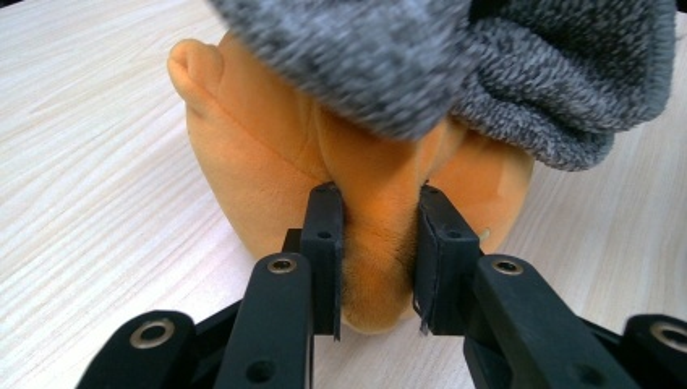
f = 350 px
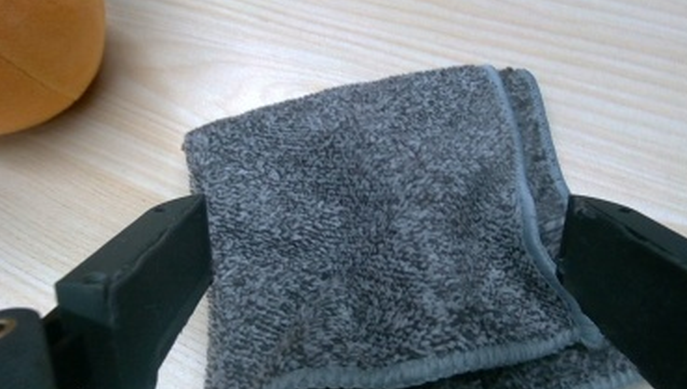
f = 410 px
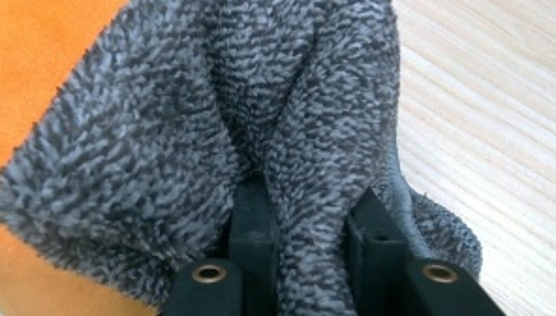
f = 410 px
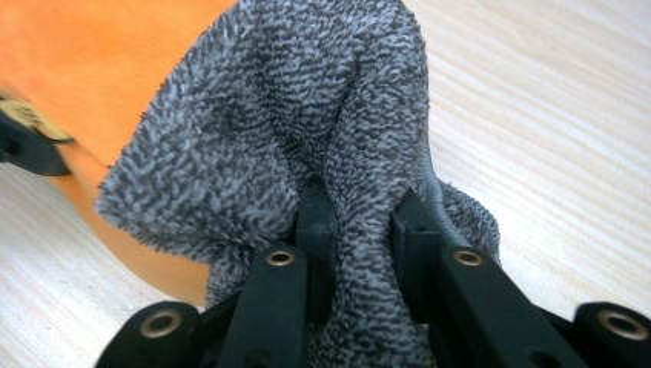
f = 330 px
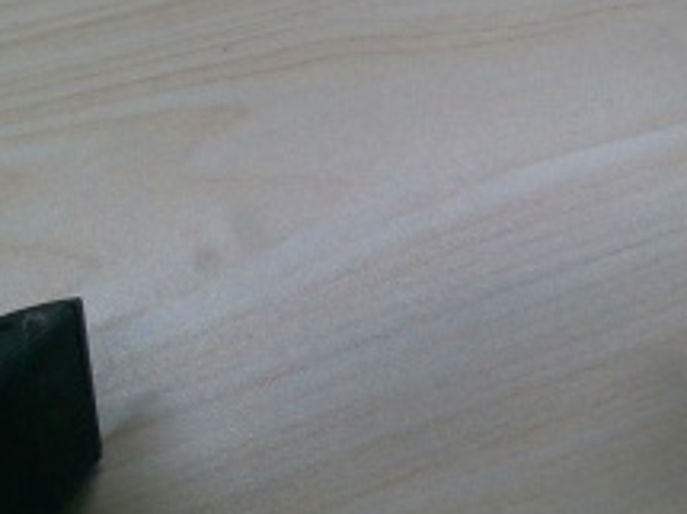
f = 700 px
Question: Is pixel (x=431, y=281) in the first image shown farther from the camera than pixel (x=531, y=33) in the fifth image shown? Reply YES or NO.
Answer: NO

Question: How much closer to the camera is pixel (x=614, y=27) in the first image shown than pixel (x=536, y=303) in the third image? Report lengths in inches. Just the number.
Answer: 4.1

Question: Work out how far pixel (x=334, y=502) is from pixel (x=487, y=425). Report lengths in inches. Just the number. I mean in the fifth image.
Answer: 0.9

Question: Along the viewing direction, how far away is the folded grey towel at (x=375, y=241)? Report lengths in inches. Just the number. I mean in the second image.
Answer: 4.6

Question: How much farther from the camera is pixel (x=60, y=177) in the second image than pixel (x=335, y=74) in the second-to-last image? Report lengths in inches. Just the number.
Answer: 3.9

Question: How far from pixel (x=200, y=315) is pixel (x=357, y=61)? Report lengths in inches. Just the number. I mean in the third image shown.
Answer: 2.3

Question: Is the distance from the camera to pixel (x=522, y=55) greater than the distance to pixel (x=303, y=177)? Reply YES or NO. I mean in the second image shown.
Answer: YES

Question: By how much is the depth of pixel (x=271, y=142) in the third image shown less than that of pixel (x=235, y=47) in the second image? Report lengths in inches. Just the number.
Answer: 4.7

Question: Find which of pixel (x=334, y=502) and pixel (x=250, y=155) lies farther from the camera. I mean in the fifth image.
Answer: pixel (x=250, y=155)

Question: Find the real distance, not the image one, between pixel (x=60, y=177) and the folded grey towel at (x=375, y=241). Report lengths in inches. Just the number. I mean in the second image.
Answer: 6.2

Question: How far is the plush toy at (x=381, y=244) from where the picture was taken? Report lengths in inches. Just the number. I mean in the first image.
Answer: 3.6

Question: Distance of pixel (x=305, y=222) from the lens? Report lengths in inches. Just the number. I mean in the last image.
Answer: 4.5

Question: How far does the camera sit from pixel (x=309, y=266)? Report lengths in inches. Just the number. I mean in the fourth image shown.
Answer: 3.0

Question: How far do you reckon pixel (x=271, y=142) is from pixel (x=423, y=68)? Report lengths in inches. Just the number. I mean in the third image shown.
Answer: 7.0

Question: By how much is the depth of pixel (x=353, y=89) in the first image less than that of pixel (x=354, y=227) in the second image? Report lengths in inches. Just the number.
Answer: 2.0

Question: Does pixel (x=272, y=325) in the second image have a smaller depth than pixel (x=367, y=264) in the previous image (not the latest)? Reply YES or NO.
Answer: NO

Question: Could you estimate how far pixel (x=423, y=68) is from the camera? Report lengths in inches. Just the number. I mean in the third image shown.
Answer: 9.5

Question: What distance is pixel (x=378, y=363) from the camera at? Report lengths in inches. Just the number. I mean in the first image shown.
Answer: 5.4

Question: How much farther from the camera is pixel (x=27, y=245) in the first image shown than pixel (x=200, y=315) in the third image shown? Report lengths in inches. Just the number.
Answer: 4.3

